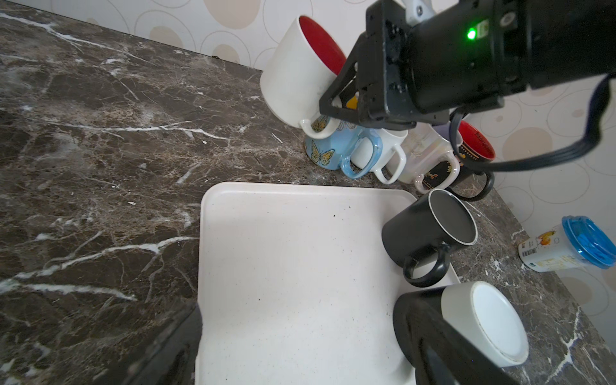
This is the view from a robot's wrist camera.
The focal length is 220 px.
Operator: Give the straight-line distance between the blue mug located at (324, 149) and the tool tip. Measure in cm. Round it.
Robot: 28 centimeters
